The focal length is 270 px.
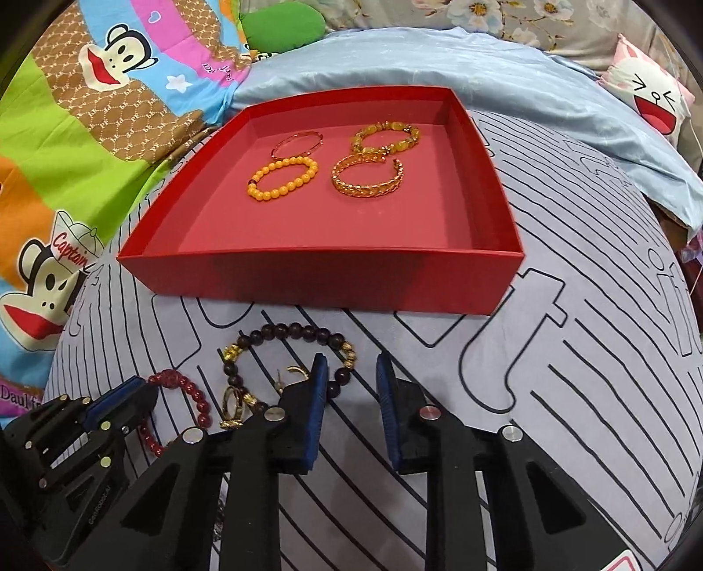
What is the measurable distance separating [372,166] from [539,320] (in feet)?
0.579

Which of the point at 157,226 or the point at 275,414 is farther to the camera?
the point at 157,226

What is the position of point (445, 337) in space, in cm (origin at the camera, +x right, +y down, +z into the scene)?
(4.7, 2.1, 13.2)

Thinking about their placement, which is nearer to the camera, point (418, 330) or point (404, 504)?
point (404, 504)

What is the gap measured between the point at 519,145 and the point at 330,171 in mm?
203

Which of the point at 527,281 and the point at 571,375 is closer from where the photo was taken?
the point at 571,375

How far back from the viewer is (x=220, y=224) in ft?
0.671

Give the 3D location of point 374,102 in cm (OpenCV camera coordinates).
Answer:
(2.3, -20.8, 23.9)

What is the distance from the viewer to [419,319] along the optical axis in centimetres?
13.9

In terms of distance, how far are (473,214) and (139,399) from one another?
0.246 meters

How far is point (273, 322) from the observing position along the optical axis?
151 millimetres

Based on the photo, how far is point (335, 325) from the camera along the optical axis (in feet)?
0.474

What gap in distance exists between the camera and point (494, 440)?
0.216 ft

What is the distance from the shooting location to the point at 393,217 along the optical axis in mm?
177

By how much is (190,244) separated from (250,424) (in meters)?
0.187

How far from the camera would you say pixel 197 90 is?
14.50 inches

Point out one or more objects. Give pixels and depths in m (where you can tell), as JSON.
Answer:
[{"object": "gold ring", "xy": [233, 402]}, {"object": "red bead bracelet", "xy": [193, 395]}, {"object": "yellow bead bracelet", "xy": [284, 177]}, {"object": "red box", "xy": [334, 281], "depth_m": 0.123}]

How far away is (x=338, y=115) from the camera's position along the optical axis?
0.257 meters
